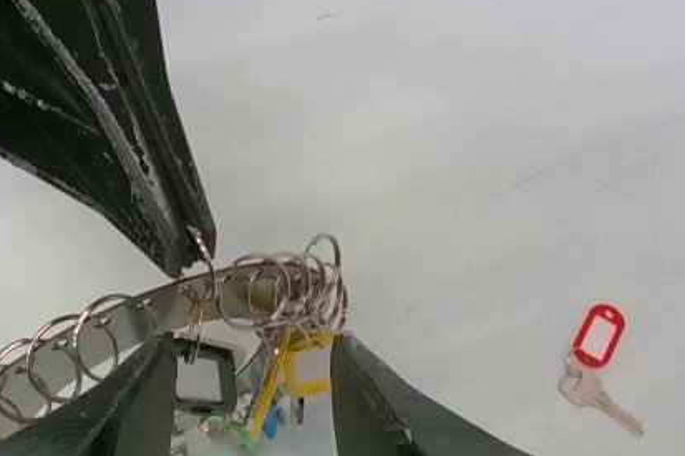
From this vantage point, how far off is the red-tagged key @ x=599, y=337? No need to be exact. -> roughly 401 mm
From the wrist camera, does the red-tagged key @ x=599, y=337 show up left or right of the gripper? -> right
